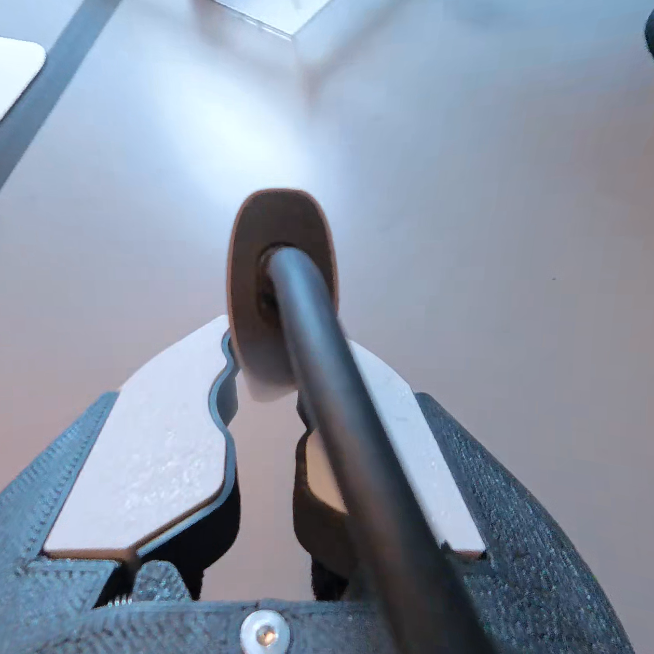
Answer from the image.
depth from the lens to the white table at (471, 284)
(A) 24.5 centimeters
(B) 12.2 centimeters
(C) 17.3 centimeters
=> A
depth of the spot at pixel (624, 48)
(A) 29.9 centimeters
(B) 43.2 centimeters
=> A
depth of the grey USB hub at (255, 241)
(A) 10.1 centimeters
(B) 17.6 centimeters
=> A
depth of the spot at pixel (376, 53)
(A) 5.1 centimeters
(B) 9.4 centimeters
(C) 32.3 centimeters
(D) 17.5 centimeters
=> C
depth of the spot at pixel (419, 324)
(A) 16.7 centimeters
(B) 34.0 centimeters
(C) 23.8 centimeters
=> C
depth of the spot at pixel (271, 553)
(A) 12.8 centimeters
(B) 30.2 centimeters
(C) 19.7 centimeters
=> C
